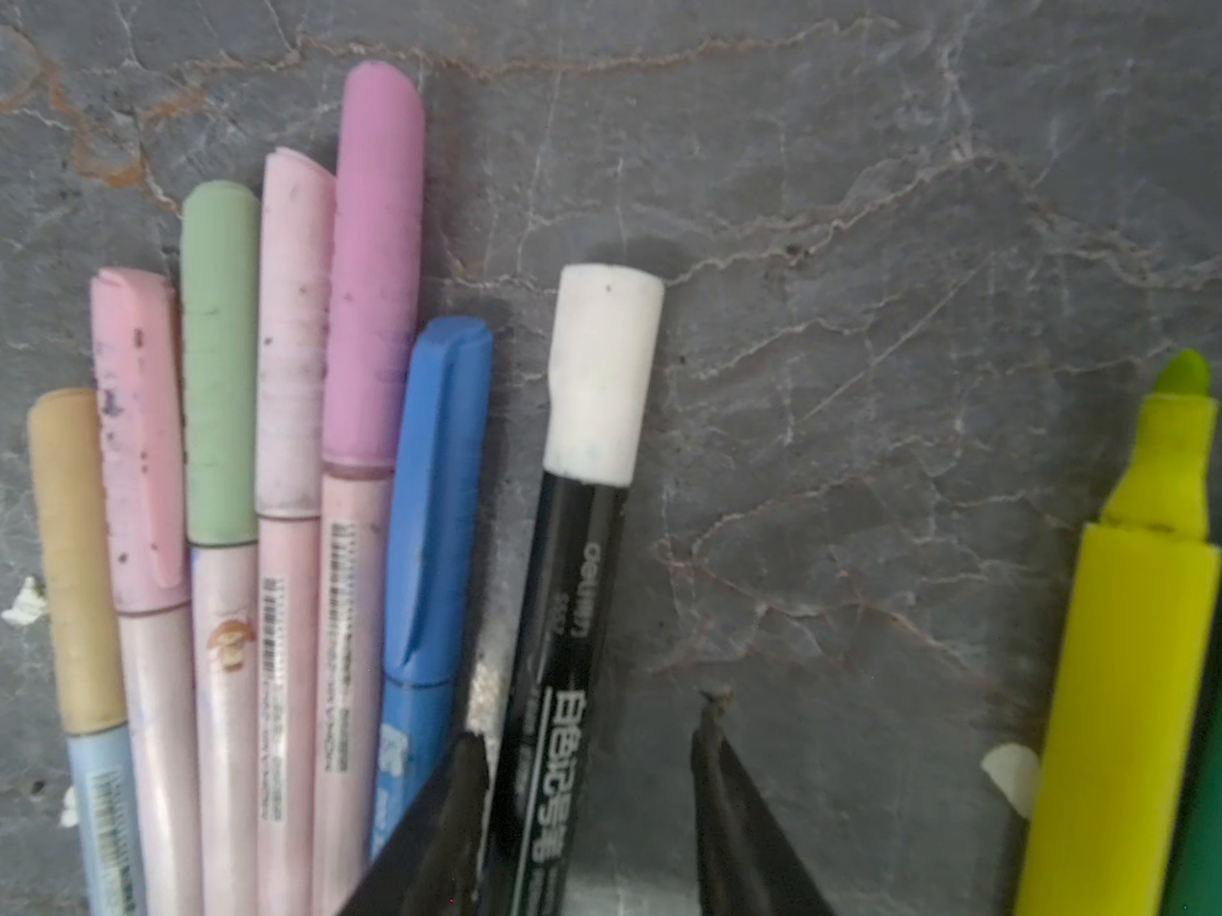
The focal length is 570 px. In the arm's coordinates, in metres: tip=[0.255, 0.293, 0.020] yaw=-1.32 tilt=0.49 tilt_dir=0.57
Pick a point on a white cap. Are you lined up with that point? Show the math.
White cap: pixel (602, 372)
Where the gripper would land: (575, 766)
Gap right in the image: about 0.005 m
Gap up in the image: about 0.061 m
Image right, in the arm's axes = (cos(yaw), sin(yaw)) = (cos(-1.32), sin(-1.32)) = (0.248, -0.969)
Image up, in the arm's axes = (-sin(yaw), cos(yaw)) = (0.969, 0.248)
Move = gap right * image right + gap up * image up = 0.005 * (0.248, -0.969) + 0.061 * (0.969, 0.248) = (0.060, 0.010) m
Goal = tip + move = (0.255, 0.293) + (0.060, 0.010) = (0.315, 0.303) m
Length of the move = sqrt(0.060^2 + 0.010^2) = 0.061 m
Lined up (within 0.02 m)? 0.061 >= 0.02, so no
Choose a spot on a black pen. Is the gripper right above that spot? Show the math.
Black pen: pixel (559, 655)
Where the gripper would land: (575, 766)
Gap right in the image: about -0.003 m
Gap up in the image: about 0.018 m
Image right, in the arm's axes = (cos(yaw), sin(yaw)) = (cos(-1.32), sin(-1.32)) = (0.248, -0.969)
Image up, in the arm's axes = (-sin(yaw), cos(yaw)) = (0.969, 0.248)
Move = gap right * image right + gap up * image up = -0.003 * (0.248, -0.969) + 0.018 * (0.969, 0.248) = (0.017, 0.007) m
Goal = tip + move = (0.255, 0.293) + (0.017, 0.007) = (0.272, 0.300) m
Length of the move = sqrt(0.017^2 + 0.007^2) = 0.018 m
Lined up (within 0.02 m)? 0.018 < 0.02, so yes
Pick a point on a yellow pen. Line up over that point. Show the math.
Yellow pen: pixel (1124, 698)
Where the gripper would land: (575, 766)
Gap right in the image: about 0.080 m
Gap up in the image: about 0.016 m
Image right, in the arm's axes = (cos(yaw), sin(yaw)) = (cos(-1.32), sin(-1.32)) = (0.248, -0.969)
Image up, in the arm's axes = (-sin(yaw), cos(yaw)) = (0.969, 0.248)
Move = gap right * image right + gap up * image up = 0.080 * (0.248, -0.969) + 0.016 * (0.969, 0.248) = (0.035, -0.074) m
Goal = tip + move = (0.255, 0.293) + (0.035, -0.074) = (0.290, 0.219) m
Length of the move = sqrt(0.035^2 + (-0.074)^2) = 0.082 m
Lined up before the move (within 0.02 m)? 0.082 >= 0.02, so no
